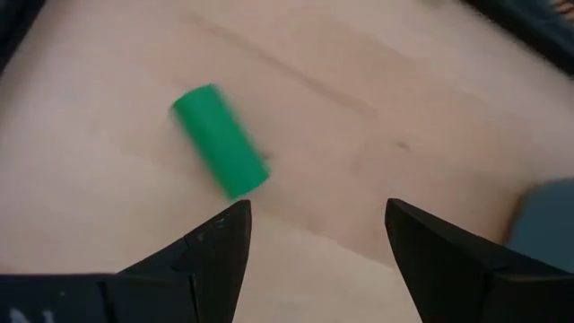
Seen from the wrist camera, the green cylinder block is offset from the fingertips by 46 mm to the left.
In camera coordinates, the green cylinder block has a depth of 150 mm.
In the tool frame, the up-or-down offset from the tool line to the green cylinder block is 9 mm up.
